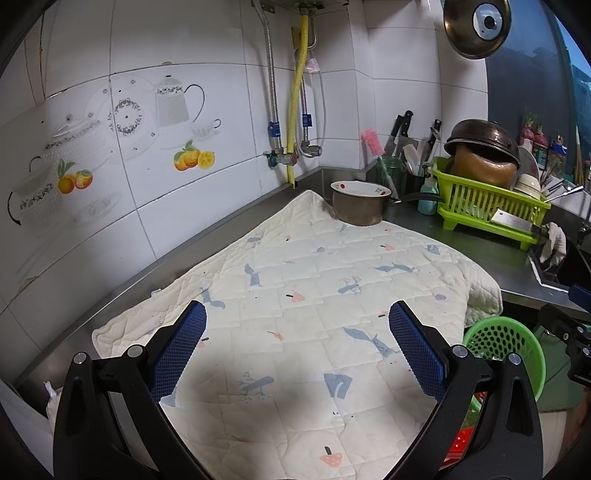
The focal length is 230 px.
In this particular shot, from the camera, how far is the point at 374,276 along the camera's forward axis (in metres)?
0.463

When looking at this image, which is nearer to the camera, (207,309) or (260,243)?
(207,309)

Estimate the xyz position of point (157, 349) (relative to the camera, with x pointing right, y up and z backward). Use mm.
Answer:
(-55, -43, -69)

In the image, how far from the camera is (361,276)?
46.6 centimetres

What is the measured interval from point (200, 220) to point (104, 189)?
0.222 metres

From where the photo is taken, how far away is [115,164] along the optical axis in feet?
0.875

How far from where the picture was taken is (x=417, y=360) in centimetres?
7.6

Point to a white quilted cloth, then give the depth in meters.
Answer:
(296, 295), 0.438 meters

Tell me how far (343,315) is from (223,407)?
255 millimetres

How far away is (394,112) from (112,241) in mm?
993

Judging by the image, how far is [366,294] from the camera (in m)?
0.421

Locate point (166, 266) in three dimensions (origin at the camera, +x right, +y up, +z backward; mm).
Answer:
(-249, -52, -381)

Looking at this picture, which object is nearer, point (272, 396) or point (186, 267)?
point (272, 396)

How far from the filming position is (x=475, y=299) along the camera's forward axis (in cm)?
41.1

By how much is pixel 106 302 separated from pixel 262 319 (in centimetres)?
28.8

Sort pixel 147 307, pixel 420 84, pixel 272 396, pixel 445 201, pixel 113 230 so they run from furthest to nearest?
1. pixel 420 84
2. pixel 445 201
3. pixel 147 307
4. pixel 113 230
5. pixel 272 396

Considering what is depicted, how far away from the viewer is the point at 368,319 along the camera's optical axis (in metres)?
0.369

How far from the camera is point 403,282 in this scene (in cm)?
43.4
